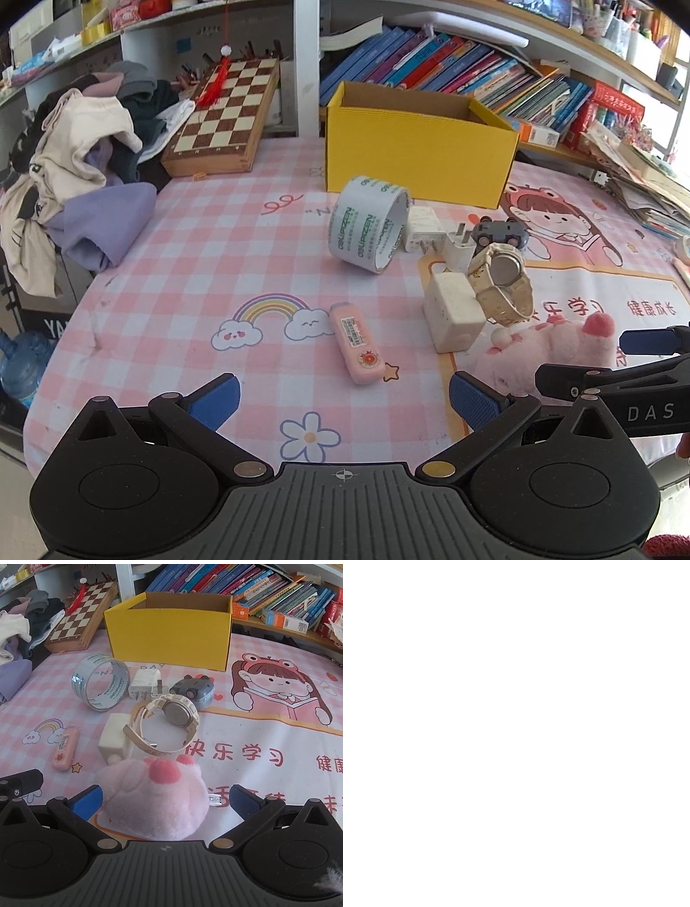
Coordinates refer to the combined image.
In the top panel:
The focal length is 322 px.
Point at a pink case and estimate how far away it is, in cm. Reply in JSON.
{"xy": [356, 342], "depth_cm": 22.9}
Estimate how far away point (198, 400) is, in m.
0.103
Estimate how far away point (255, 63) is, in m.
0.483
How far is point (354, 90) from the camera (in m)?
0.476
